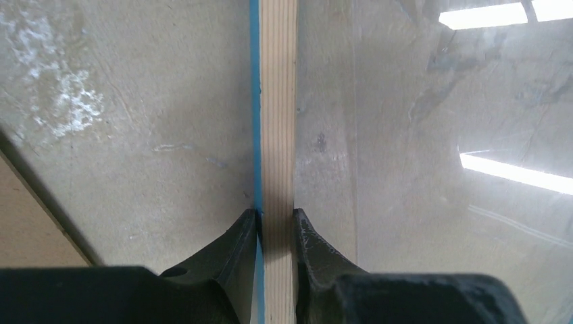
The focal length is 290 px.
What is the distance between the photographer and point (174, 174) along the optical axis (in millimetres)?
133

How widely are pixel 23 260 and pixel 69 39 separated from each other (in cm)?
9.5

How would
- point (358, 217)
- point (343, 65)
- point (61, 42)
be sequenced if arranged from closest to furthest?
point (61, 42), point (343, 65), point (358, 217)

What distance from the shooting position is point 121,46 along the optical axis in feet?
0.36

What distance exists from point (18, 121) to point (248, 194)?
0.314ft

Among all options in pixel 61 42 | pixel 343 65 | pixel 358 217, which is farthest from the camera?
pixel 358 217

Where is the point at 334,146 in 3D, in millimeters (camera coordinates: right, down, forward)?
(23, -9, 150)

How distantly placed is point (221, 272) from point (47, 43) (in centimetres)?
10.6

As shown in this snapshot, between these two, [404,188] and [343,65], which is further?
[404,188]

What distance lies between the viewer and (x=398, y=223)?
0.18 meters

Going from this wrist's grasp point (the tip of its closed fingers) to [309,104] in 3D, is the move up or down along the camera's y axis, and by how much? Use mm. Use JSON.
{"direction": "up", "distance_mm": 54}

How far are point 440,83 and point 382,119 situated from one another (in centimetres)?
3.8

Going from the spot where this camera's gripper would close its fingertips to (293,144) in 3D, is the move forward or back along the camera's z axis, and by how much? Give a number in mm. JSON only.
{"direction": "back", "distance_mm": 24}

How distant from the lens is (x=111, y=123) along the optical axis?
119 millimetres

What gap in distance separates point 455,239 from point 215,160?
171 millimetres

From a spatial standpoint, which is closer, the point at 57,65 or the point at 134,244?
the point at 57,65

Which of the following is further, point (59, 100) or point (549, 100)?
point (549, 100)

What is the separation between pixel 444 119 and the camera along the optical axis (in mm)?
164

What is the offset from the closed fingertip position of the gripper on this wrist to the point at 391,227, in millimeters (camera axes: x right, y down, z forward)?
(70, 14, 31)

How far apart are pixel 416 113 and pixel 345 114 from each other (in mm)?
42

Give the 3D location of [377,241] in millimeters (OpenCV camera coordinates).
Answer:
(54, 48, 180)

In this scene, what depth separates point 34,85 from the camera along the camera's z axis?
0.353 ft

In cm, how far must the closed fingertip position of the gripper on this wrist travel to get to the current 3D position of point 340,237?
4.7

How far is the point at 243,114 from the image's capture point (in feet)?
0.43

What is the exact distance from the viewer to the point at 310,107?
0.459ft

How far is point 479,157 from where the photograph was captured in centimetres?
18.0

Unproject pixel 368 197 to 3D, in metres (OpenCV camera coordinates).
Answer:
(0.045, 0.019, 0.167)
